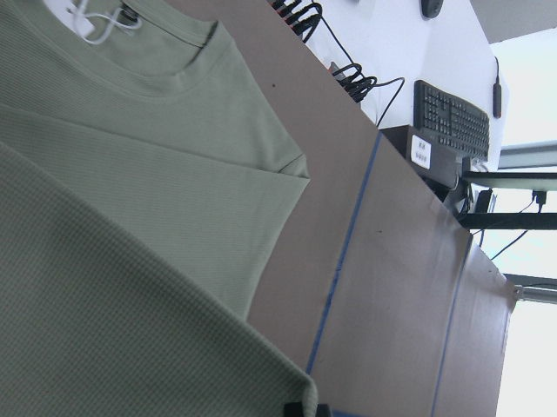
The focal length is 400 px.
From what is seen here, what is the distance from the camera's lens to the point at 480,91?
1215 mm

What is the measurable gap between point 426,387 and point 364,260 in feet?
1.070

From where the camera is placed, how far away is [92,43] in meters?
0.320

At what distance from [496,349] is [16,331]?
3.651ft

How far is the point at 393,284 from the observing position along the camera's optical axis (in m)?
0.659

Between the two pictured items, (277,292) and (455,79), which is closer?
(277,292)

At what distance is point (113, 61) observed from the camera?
1.091ft

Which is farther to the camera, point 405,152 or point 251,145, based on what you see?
point 405,152

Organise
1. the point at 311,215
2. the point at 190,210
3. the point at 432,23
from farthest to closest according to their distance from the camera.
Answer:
the point at 432,23, the point at 311,215, the point at 190,210

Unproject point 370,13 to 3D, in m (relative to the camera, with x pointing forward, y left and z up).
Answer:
(0.781, -0.176, 0.382)

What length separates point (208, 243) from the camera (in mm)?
398

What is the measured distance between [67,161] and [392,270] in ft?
1.668

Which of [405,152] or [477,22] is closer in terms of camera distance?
[405,152]

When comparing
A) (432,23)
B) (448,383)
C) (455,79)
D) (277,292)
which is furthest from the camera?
(455,79)

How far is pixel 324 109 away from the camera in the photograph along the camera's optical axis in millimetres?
529

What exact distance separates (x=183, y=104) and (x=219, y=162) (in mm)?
65

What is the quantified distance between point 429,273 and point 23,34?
69.9cm

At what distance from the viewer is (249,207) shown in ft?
1.428

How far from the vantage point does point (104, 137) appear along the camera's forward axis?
32.6cm

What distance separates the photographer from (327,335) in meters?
0.537

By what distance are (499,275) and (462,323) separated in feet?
0.820

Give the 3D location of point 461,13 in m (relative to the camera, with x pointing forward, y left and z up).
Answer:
(1.103, -0.500, 0.541)

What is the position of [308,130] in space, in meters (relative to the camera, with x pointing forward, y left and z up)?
(0.507, -0.037, 0.101)
